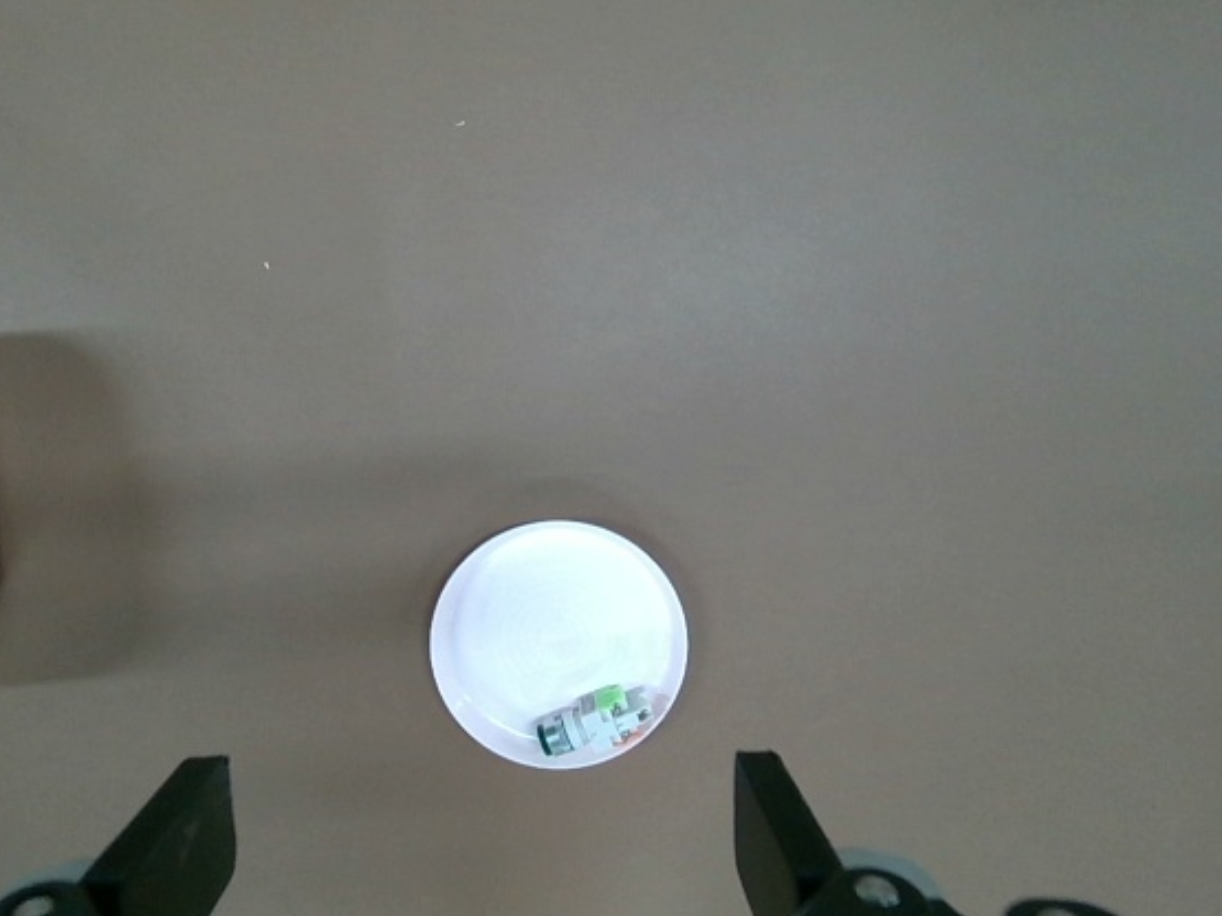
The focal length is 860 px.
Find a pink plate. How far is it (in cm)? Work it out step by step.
Location: (522, 635)
Edge pixels: (430, 645), (688, 645)
Size in pixels = 688 - 430 = 258 px
Physical size ≈ 18.6 cm
Distance from the camera = focal length × physical size / size in pixels = 860 × 18.6 / 258 = 62.0 cm
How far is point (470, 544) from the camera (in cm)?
61.8
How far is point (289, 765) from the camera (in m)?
0.640
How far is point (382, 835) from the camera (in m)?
0.645
